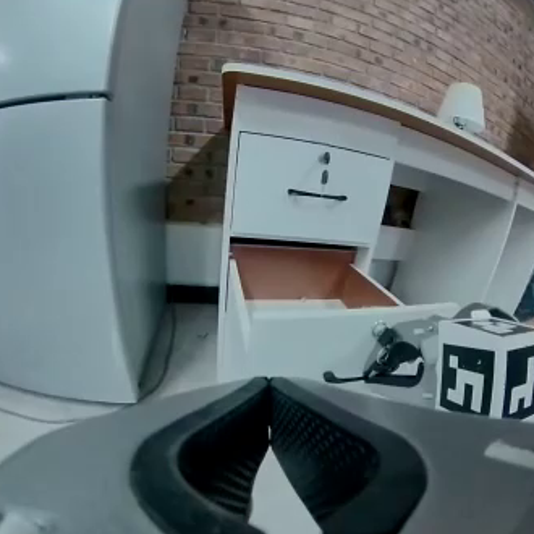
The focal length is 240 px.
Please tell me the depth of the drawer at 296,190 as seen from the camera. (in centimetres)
43.1
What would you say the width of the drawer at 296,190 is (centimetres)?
18.3
